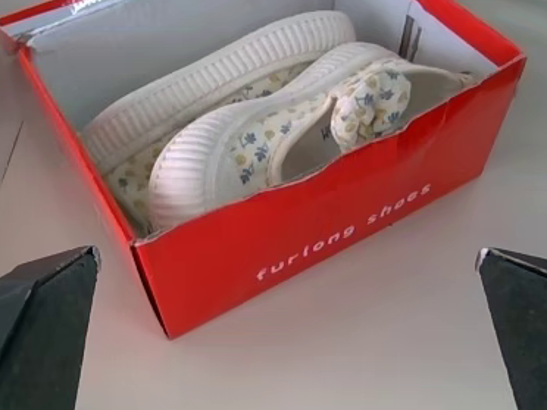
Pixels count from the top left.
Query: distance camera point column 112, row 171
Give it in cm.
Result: Approx. 28.4 cm
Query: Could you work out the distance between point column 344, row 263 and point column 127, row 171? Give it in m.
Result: Approx. 0.115 m
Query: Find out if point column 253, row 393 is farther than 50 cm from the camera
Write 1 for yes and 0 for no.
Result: 0
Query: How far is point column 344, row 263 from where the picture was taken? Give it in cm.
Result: Approx. 27.5 cm
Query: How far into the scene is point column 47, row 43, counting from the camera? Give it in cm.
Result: Approx. 29.2 cm
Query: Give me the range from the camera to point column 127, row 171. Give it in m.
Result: Approx. 0.283 m
